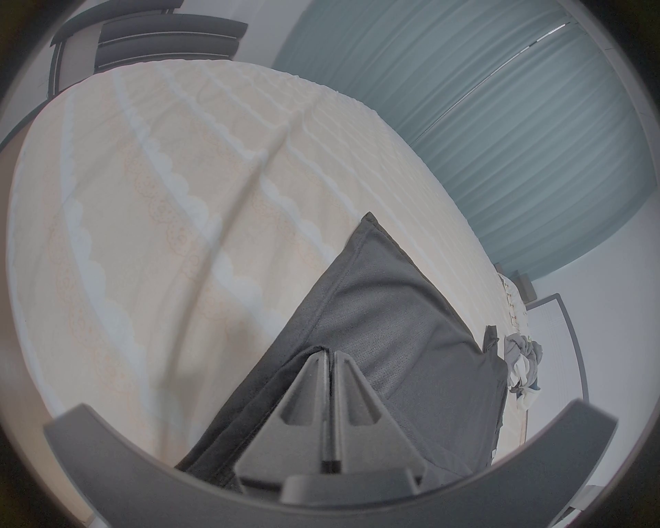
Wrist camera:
> Which one's further back, the point at (x=477, y=304) or the point at (x=340, y=184)? Return JSON.
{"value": "point at (x=477, y=304)"}
> Tell me how much more distant the point at (x=408, y=114) is than the point at (x=248, y=281). [cm] Return JSON.
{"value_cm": 91.4}
> distance from camera to the point at (x=352, y=130) (cm)? Return JSON.
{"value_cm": 37.4}
